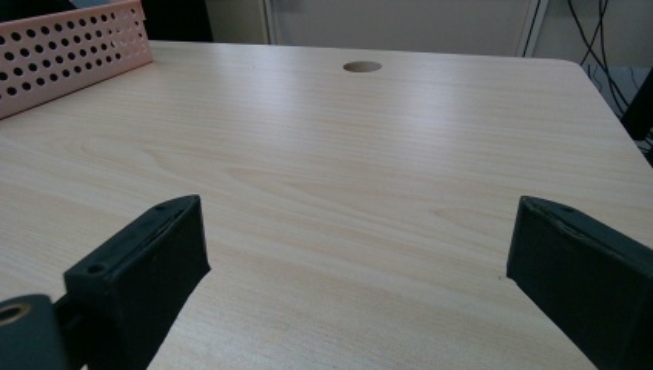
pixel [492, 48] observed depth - 57.2 in
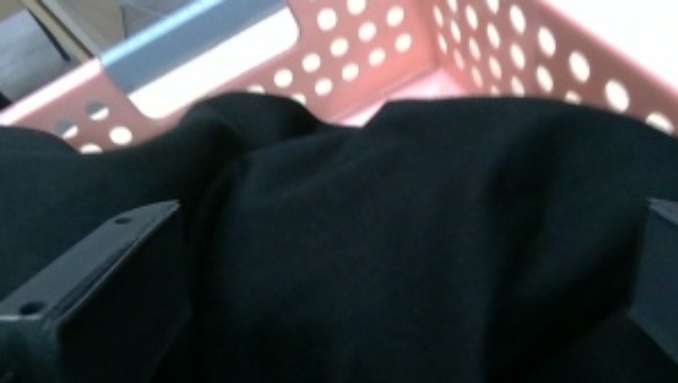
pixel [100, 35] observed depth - 61.4 in
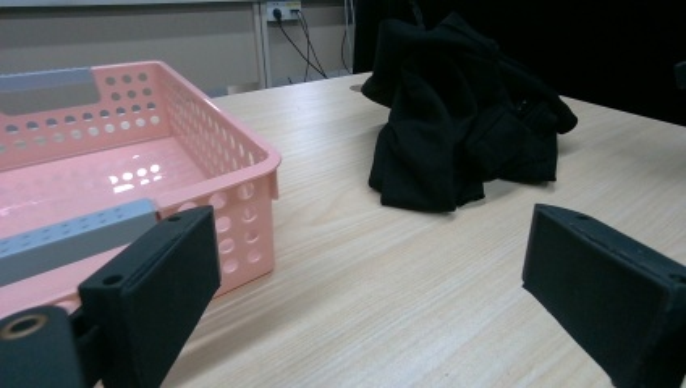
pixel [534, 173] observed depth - 12.7 in
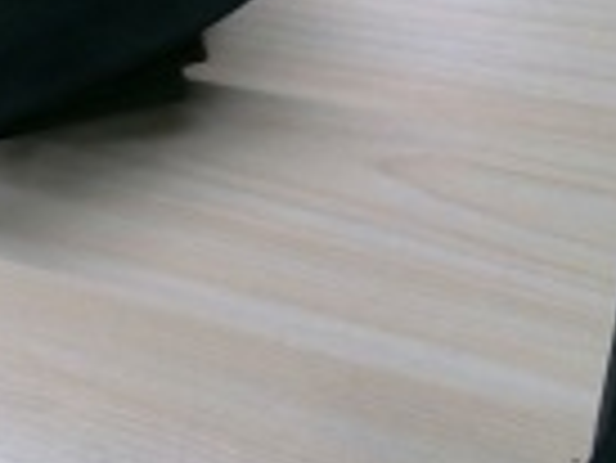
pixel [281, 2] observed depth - 12.3 in
